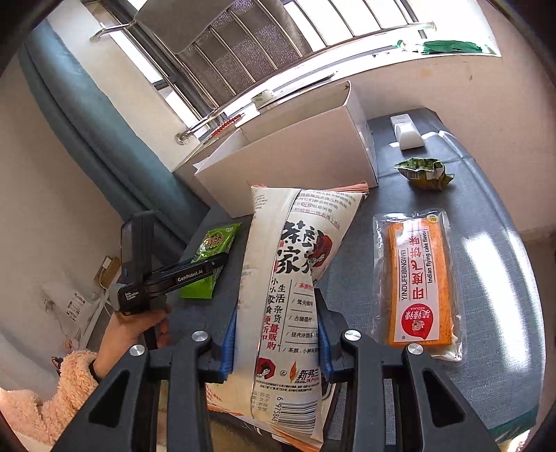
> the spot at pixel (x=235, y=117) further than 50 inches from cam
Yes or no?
no
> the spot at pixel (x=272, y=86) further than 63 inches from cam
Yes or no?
no
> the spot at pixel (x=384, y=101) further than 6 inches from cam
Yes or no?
yes
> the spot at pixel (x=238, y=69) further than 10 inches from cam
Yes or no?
yes
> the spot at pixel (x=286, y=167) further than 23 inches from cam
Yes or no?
no
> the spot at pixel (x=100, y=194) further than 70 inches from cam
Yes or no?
no
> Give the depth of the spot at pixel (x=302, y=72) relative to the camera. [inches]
30.4
